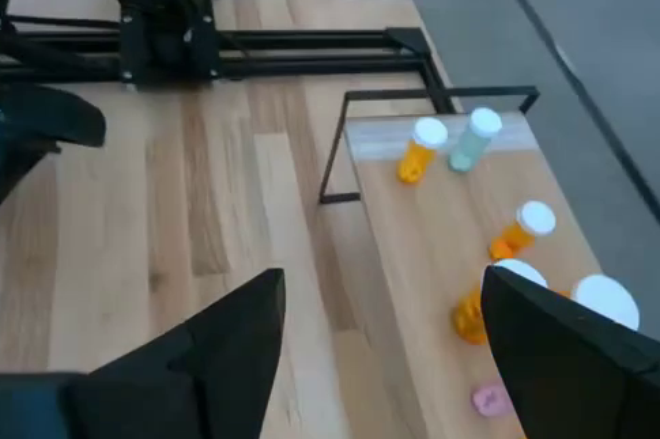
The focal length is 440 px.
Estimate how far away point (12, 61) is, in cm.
53.8
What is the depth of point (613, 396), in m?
0.061
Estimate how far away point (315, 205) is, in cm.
53.6
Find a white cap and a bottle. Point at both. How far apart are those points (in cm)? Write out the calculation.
White cap: at (600, 292), depth ≈ 29.5 cm
Bottle: at (485, 121), depth ≈ 36.2 cm
Offset in the image plane ≈ 14.1 cm
Depth offset = 36.2 - 29.5 = 6.7 cm
Straight-line distance = sqrt(offset in the image plane^2 + depth offset^2) = sqrt(14.1^2 + 6.7^2) = 15.6 cm
